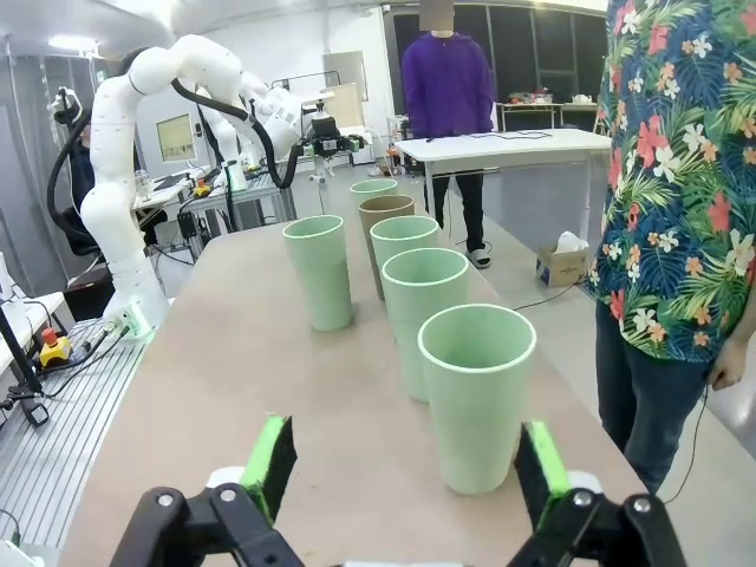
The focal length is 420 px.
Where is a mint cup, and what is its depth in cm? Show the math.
Position in the image: (476, 347)
Endpoints: (430, 399), (526, 399)
Apparent size = 526 - 430 = 96 px
Real size: about 7.5 cm
Distance from the camera = focal length * real size / apparent size = 420 * 7.5 / 96 = 32.8 cm
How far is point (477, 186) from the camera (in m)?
2.65
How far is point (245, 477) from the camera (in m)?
0.10
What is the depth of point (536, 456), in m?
0.10
